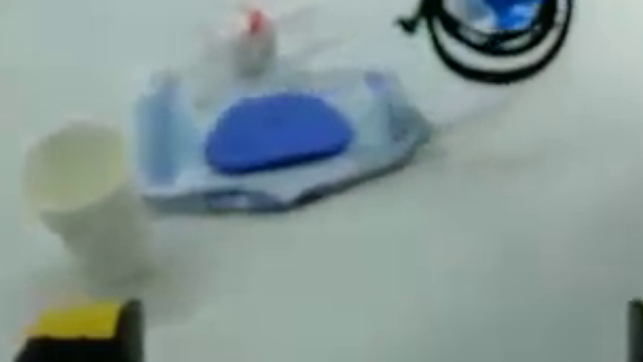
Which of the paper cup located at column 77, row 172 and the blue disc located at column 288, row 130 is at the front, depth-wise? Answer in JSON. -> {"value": "paper cup"}
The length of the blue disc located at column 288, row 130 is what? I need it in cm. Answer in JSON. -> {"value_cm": 10.7}
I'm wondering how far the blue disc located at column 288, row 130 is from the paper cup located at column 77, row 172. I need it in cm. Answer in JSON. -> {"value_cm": 15.9}
